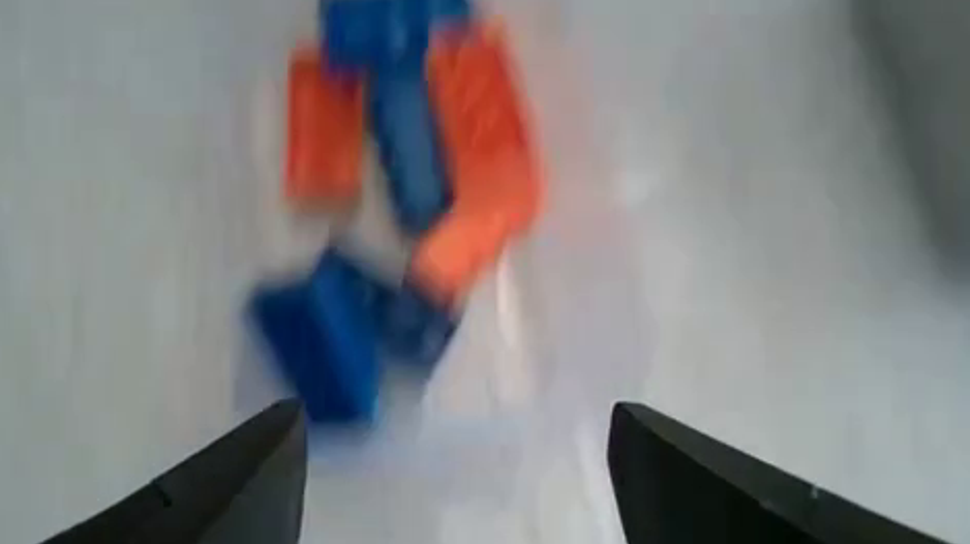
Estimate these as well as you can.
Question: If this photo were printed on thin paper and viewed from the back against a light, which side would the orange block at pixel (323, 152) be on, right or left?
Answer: right

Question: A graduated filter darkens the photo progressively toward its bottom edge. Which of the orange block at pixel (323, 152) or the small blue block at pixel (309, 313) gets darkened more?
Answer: the small blue block

